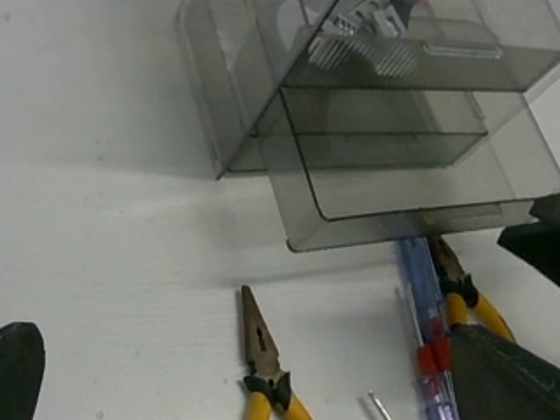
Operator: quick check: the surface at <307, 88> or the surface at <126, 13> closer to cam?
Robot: surface at <307, 88>
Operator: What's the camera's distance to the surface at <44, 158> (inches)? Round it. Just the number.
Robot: 19
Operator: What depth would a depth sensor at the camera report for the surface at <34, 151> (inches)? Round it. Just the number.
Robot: 19
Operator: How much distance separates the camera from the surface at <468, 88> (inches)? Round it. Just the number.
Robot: 21
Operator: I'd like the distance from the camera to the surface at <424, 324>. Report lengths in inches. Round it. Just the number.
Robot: 21
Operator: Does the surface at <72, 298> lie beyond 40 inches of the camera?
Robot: no
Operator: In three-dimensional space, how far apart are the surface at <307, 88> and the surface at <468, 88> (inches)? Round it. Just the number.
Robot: 5
